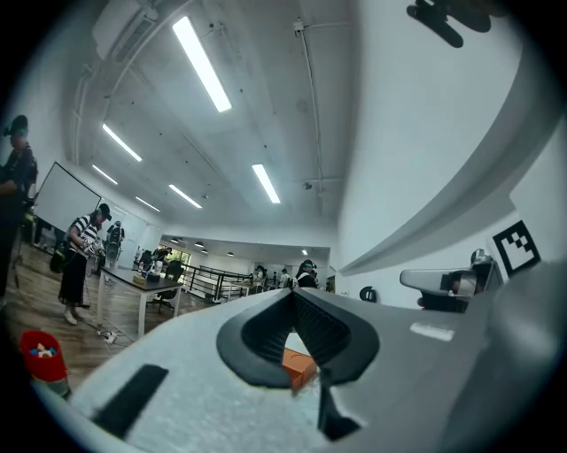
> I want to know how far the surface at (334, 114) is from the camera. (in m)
1.442
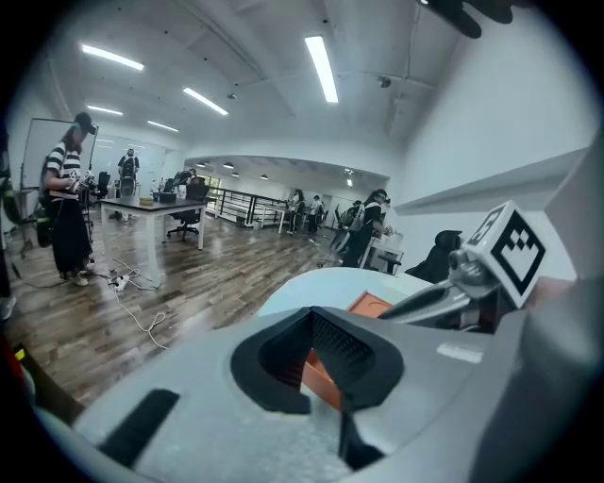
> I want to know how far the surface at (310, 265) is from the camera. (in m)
2.486
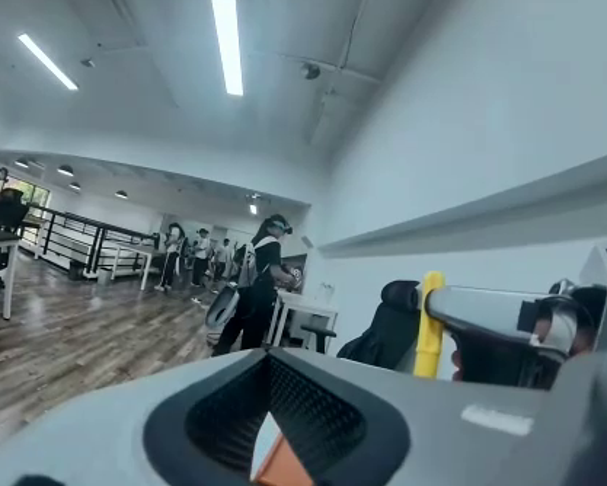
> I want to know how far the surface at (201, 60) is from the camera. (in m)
2.087
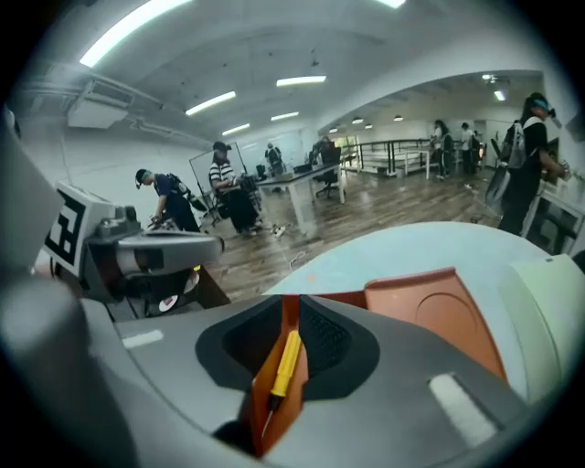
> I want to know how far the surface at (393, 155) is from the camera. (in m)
2.834
